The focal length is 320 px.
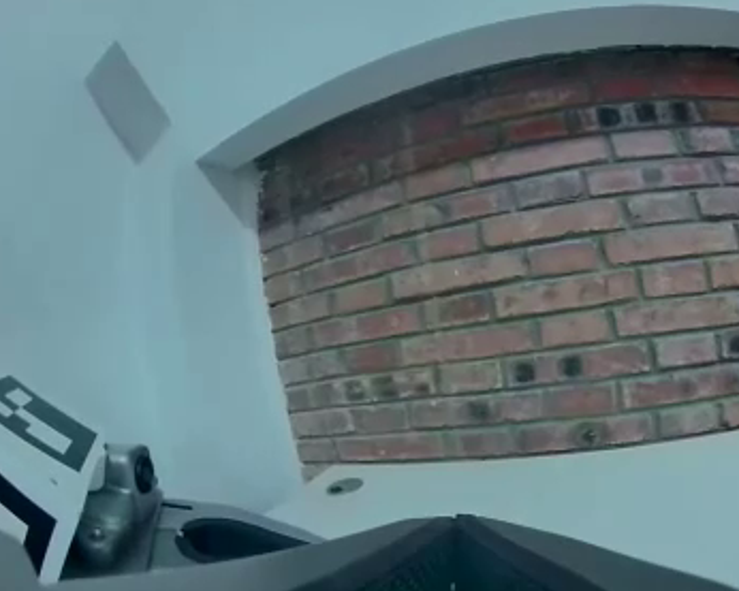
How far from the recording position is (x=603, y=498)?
10.64 inches

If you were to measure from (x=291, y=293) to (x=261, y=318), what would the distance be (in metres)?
0.089

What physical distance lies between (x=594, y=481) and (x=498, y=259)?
374 mm

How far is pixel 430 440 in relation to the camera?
0.530 m

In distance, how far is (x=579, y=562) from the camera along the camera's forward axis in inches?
1.95

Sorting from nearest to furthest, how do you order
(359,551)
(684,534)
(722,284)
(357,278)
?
1. (359,551)
2. (684,534)
3. (722,284)
4. (357,278)

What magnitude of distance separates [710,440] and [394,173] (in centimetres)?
71.6

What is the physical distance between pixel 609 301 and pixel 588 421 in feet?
0.649

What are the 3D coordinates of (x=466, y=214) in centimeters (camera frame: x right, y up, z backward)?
(15.8, 14.2, -53.7)

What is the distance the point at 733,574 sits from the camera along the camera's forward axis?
84 millimetres

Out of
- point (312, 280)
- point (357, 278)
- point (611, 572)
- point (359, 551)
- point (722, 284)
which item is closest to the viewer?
point (611, 572)

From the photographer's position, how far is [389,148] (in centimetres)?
61.7

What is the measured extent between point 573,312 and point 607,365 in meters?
0.102

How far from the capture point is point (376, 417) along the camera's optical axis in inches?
23.04

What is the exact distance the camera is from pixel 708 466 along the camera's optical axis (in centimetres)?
23.0

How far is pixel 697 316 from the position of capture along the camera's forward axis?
1.097 ft

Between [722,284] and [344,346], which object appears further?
[344,346]

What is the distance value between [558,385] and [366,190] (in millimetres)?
494

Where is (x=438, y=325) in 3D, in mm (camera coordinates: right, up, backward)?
(116, -49, -542)

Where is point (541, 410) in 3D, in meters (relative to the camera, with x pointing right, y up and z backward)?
(0.272, -0.180, -0.442)

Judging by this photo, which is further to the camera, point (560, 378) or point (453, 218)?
point (453, 218)

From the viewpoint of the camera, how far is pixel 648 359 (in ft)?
1.205

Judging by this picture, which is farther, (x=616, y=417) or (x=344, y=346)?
(x=344, y=346)
